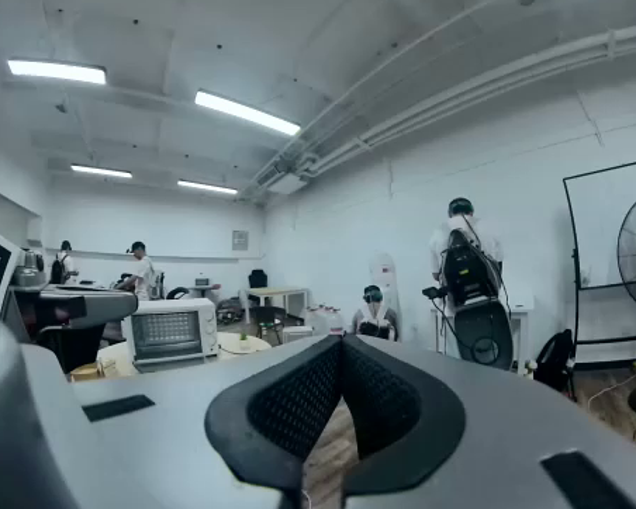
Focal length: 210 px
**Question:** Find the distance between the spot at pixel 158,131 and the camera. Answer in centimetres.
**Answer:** About 291.6 centimetres.

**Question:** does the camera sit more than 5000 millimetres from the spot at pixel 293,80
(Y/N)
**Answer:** N.

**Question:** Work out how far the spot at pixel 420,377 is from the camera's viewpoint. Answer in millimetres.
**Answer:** About 68 millimetres.

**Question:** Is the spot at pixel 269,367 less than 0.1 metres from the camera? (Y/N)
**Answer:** Y.

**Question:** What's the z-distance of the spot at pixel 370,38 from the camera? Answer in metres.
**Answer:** About 1.686 metres.

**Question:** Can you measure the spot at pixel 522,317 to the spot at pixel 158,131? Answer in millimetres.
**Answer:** About 5378 millimetres.

